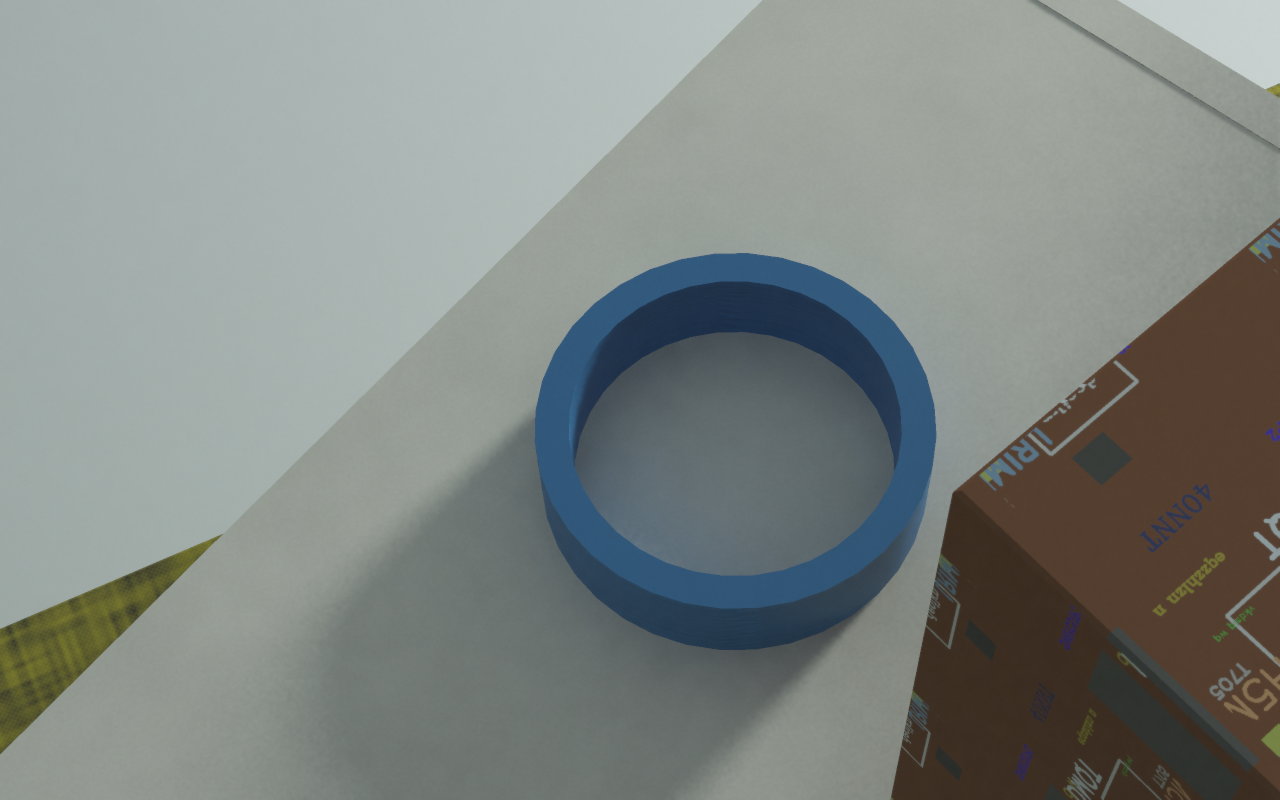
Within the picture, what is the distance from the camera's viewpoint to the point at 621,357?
0.557 m

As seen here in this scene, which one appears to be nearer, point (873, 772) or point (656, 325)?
point (873, 772)

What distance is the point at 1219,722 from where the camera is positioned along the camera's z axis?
30.2 centimetres

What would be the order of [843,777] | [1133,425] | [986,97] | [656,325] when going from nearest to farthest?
1. [1133,425]
2. [843,777]
3. [656,325]
4. [986,97]

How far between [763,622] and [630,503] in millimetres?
50

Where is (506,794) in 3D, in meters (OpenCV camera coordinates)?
(-0.030, 0.087, 0.514)

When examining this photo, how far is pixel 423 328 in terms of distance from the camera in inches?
70.07

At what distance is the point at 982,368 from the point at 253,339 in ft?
4.189

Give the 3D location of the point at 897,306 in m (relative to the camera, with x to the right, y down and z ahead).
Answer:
(0.063, -0.023, 0.570)

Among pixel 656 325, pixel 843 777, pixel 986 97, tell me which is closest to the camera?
pixel 843 777

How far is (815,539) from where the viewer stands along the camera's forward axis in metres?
0.541

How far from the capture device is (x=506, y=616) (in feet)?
1.752

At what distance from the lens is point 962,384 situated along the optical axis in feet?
1.835

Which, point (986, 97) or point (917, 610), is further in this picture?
point (986, 97)

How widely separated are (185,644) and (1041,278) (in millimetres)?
225

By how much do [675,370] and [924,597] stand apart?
8.3cm

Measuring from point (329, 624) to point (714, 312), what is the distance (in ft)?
0.388

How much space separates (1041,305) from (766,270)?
0.072 metres

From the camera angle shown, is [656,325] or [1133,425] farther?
[656,325]

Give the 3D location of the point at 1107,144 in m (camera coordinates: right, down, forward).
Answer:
(0.119, -0.065, 0.591)

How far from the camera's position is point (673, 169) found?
591mm

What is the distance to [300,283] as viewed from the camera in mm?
1802

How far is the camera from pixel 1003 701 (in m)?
0.354
